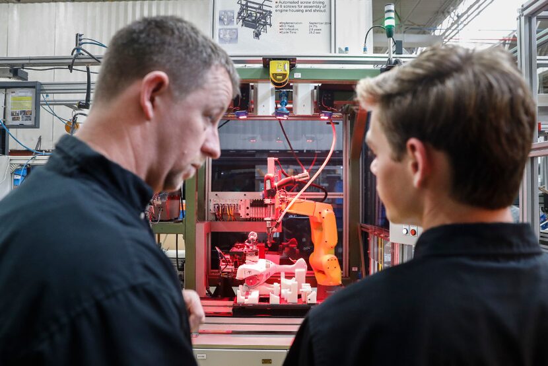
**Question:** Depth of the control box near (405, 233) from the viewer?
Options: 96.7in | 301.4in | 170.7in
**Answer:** 96.7in

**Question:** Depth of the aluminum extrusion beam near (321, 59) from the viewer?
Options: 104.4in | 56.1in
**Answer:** 104.4in

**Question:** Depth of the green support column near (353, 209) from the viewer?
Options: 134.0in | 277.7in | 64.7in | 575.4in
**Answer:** 134.0in

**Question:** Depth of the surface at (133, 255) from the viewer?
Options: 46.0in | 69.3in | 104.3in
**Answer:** 46.0in

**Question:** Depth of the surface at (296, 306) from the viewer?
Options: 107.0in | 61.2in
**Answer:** 107.0in

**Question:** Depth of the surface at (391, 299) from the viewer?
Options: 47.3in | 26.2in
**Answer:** 47.3in

